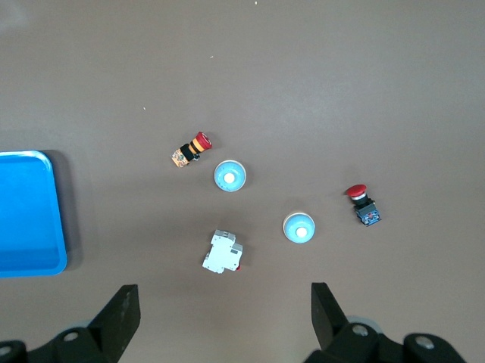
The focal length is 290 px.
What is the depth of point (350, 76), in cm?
55.8
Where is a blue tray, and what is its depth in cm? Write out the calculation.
Position in the image: (32, 246)
Opposite edges: (33, 151), (33, 275)
Size in the image = 275 - 151 = 124 px
Real size ~ 26.2 cm
Depth = focal length * real size / size in the image = 290 * 26.2 / 124 = 61.3 cm
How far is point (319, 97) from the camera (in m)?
0.567
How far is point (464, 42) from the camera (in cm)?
54.1
